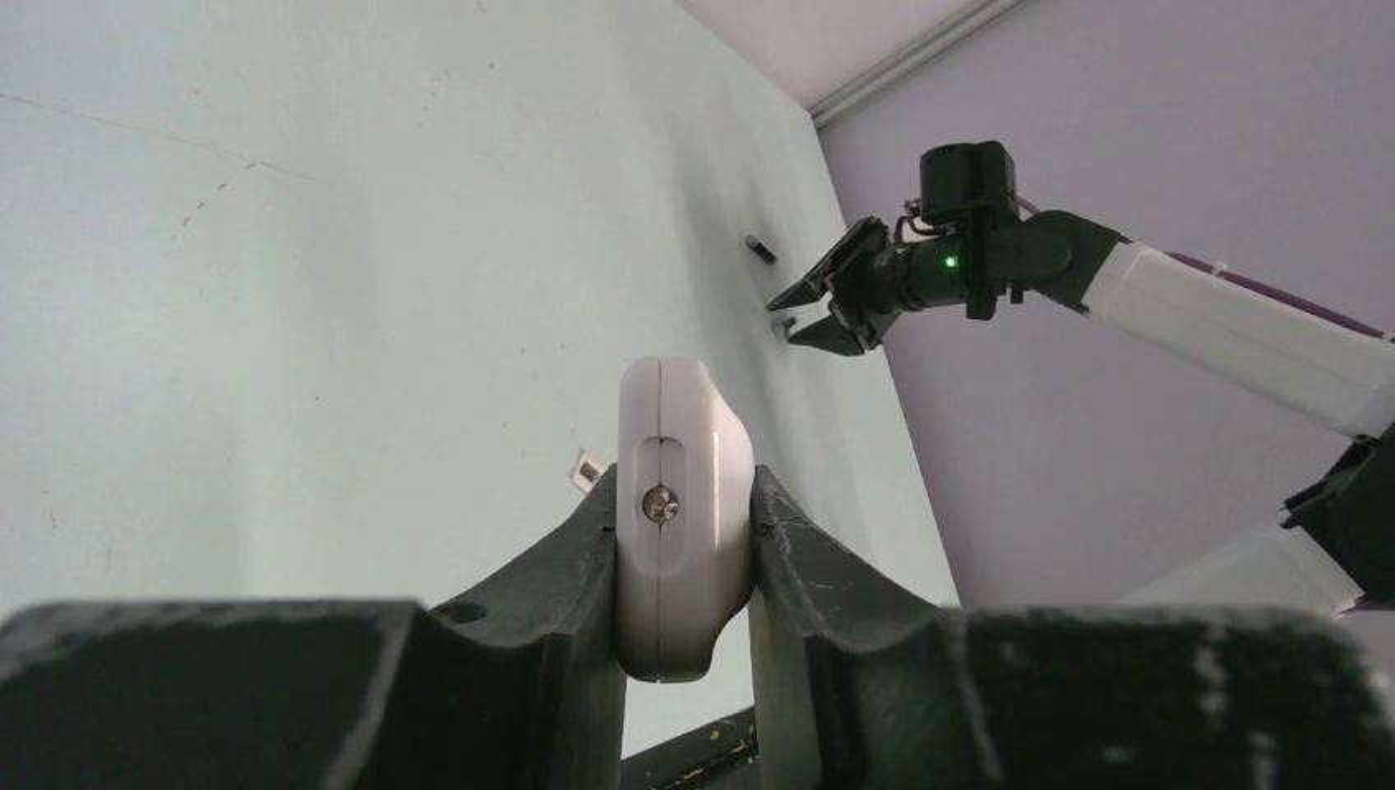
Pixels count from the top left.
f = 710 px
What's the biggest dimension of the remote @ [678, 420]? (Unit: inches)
1.9 in
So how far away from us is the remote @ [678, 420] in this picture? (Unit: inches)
4.2 in
